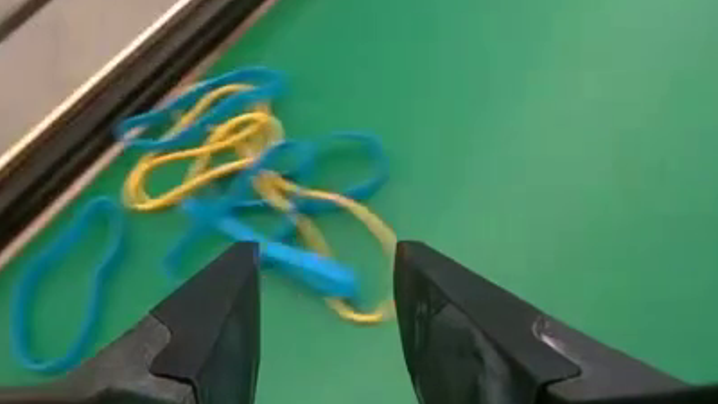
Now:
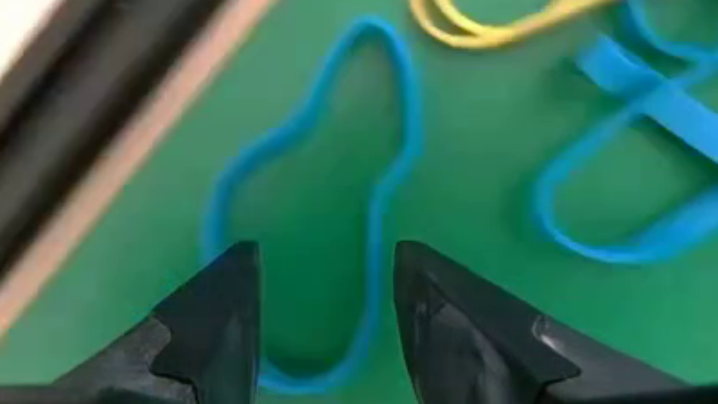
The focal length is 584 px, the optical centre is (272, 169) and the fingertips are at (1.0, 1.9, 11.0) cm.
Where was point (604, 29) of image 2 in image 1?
[193, 195]
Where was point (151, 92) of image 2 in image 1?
out of view
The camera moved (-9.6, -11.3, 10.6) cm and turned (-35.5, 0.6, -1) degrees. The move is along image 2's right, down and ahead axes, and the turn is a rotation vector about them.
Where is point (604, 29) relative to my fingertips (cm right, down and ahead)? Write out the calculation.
Match in image 1: (193, 195)
Lens distortion: small
Without the rotation = (193, 195) rotated by (35.5, -0.6, 1) degrees = (174, -212)
Shift in x = 174 - 604 = -430 px
Pixels from centre = 174 - 272 = -98 px
Depth = (focal length · move right - pixels from centre · move ahead) / shift = (584 · (-9.6) - (-98) · 10.6) / (-430) = (-5606.4 - (-1038.8)) / (-430) = -4567.6 / (-430) = 10.6 cm
Right of the camera = (x - centre x) · depth / focal length = (604 - 272) · 10.6 / 584 = 6.0 cm
Down from the camera = (y - centre y) · depth / focal length = (29 - 169) · 10.6 / 584 = -2.5 cm
Offset = (right, down, depth) - fingertips = (6.0, -2.5, 10.6) - (1.0, 1.9, 11.0) = (5.0, -4.4, -0.4) cm
Between the fingers? no
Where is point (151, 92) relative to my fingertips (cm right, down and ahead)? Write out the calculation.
Match in image 1: out of view, so can't triangulate
Estimated depth ≈ 12.0 cm
Right of the camera = (x - centre x) · depth / focal length = (151 - 272) · 12.0 / 584 = -2.5 cm
Down from the camera = (y - centre y) · depth / focal length = (92 - 169) · 12.0 / 584 = -1.6 cm
Offset = (right, down, depth) - fingertips = (-2.5, -1.6, 12.0) - (1.0, 1.9, 11.0) = (-3.5, -3.5, 1.0) cm
Between the fingers? no
